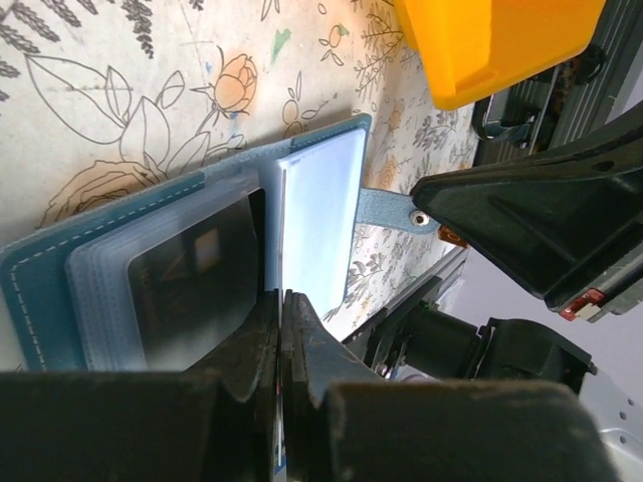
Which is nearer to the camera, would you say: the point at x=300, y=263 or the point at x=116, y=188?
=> The point at x=116, y=188
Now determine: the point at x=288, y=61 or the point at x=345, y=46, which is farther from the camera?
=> The point at x=345, y=46
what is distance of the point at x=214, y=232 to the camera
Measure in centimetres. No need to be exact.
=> 12 centimetres
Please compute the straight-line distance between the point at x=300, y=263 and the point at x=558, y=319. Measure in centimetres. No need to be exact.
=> 63 centimetres
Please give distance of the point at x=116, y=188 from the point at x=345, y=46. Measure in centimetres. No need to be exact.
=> 11 centimetres
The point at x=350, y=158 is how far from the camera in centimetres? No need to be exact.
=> 18 centimetres
